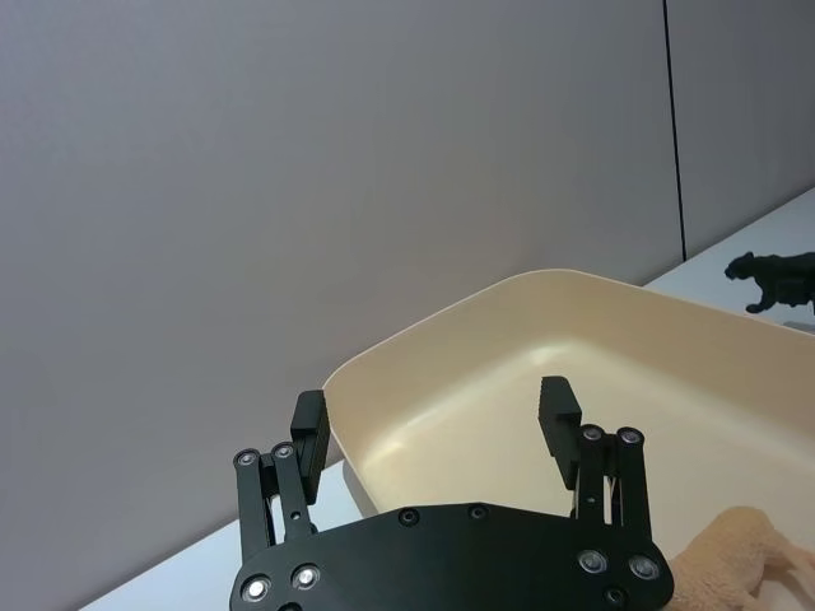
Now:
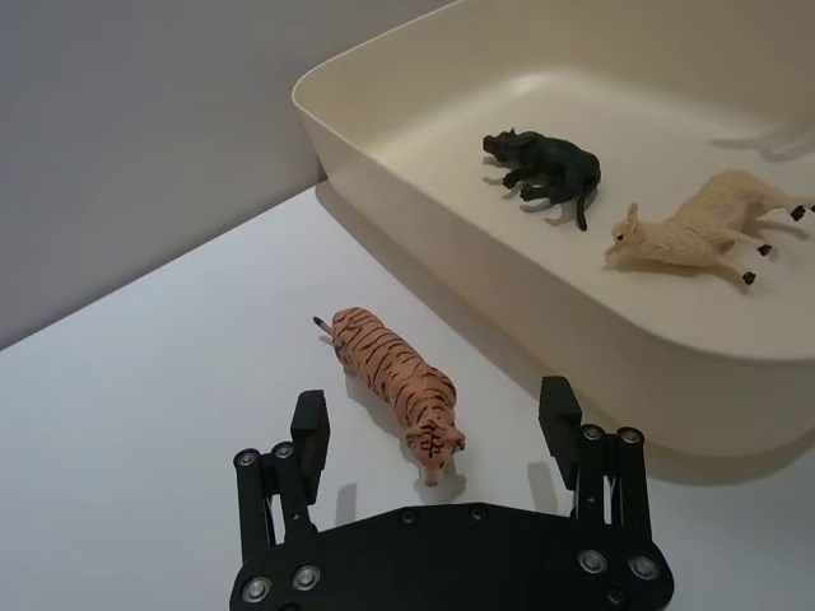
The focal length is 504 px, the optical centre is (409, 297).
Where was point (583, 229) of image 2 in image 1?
hidden
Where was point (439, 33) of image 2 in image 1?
[455, 319]
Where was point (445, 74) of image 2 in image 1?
[463, 352]
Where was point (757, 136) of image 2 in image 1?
[780, 437]
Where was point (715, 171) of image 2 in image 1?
[738, 478]
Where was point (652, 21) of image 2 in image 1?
[652, 314]
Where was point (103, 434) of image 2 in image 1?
out of view
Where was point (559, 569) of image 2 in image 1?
on the gripper
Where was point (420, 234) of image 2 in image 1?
hidden
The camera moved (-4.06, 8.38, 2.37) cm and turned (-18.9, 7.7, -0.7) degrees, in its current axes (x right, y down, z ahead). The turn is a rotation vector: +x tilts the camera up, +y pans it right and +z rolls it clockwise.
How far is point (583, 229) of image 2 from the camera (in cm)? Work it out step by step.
Same point in image 1: hidden, so can't triangulate
Estimated depth ≈ 29.5 cm
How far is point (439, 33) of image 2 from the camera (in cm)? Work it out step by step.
Same point in image 1: (455, 319)
Lens distortion: small
Corrected for the turn = (455, 319) rotated by (18.9, -7.7, 0.7) degrees = (388, 149)
Parallax in y = 149 - 33 = 116 px
Pixels from centre = 149 - 297 = -148 px
Depth = (focal length × move down - pixels from centre × move ahead) / parallax = (504 × 8.38 - (-148) × 2.37) / 116 = (4223.52 - (-350.76)) / 116 = 4574.28 / 116 = 39.4 cm
